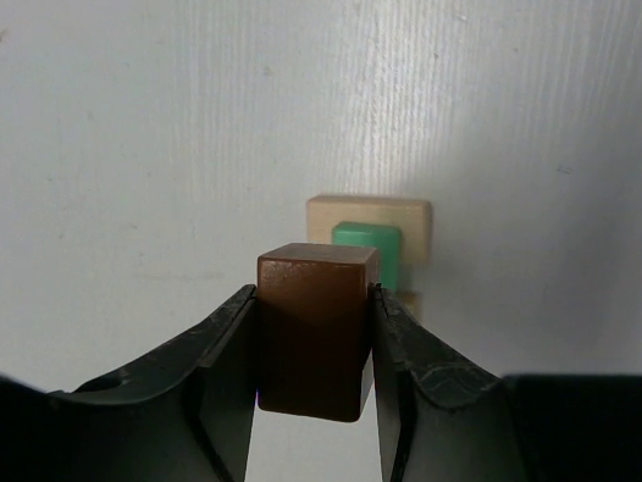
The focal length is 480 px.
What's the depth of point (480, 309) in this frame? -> about 9.4 in
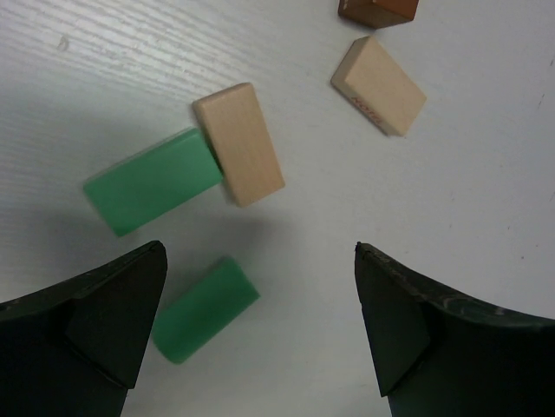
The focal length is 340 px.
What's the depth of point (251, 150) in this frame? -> about 7.0 in
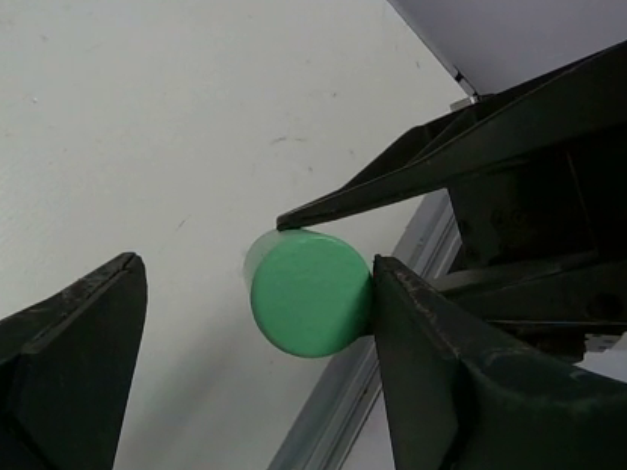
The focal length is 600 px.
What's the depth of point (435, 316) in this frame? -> about 4.0 in
